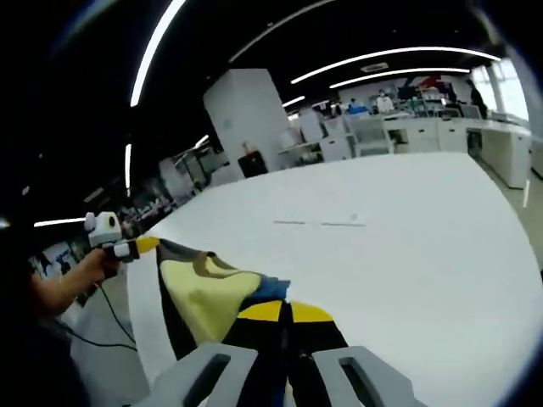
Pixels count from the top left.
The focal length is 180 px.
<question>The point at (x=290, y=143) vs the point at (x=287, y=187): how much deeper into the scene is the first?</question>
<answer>1.72 m.</answer>
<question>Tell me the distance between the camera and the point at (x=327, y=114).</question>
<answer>4.29 m.</answer>
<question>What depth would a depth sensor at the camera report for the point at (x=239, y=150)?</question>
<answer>3.07 m.</answer>
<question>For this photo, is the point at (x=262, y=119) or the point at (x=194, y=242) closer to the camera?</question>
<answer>The point at (x=194, y=242).</answer>
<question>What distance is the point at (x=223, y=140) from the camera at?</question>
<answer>3.20 m.</answer>
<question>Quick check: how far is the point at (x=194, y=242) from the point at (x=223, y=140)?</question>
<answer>3.10 m.</answer>
